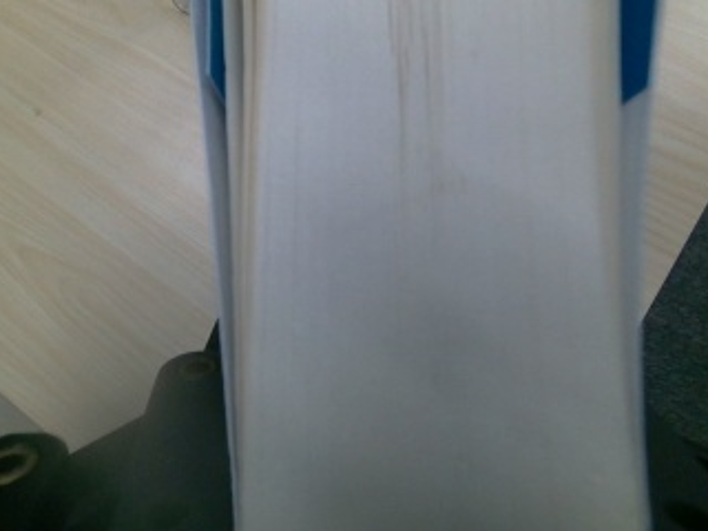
### distance camera the spot at pixel (12, 408)
Approximately 0.277m

### Can you tell how far the spot at pixel (140, 443) is from the camera?
Approximately 0.065m

### Which object lies further away from the lens, the spot at pixel (12, 441) or the spot at pixel (700, 189)?
The spot at pixel (700, 189)

### How much distance separates the camera from the spot at pixel (91, 58)?
Approximately 0.325m

### Quick one: depth of the spot at pixel (144, 246)?
Approximately 0.293m

### Depth reading at the spot at pixel (147, 116)?
Approximately 0.315m

